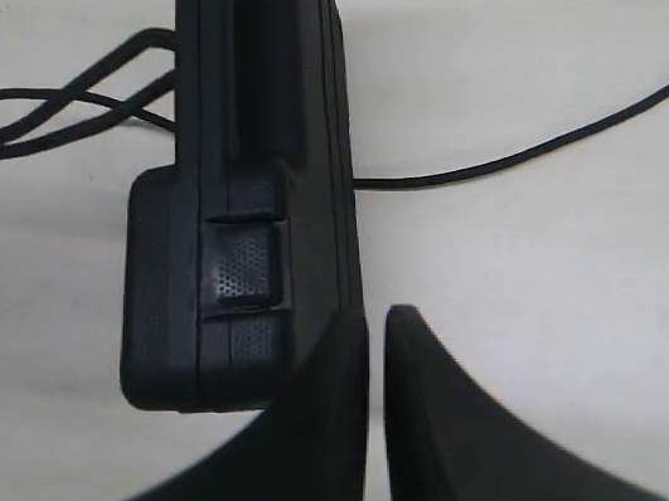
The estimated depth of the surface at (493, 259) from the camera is 40.9 cm.
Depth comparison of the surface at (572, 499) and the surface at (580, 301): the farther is the surface at (580, 301).
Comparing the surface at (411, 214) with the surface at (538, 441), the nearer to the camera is the surface at (538, 441).
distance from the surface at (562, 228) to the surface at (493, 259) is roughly 5.0 cm
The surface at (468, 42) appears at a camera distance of 44.1 cm.
